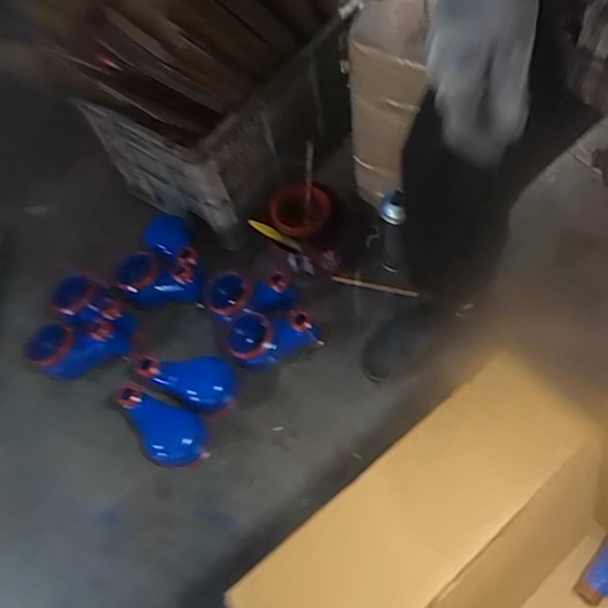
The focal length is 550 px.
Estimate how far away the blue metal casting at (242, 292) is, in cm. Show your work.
Endpoints: (200, 303), (294, 286)
Actual span ≈ 16.7 cm
Span in pixels = √((294 − 200)² + (303 − 286)²) = 96 px
Depth = focal length × actual span ÷ span in pixels = 550 × 16.7 ÷ 96 = 95.7 cm
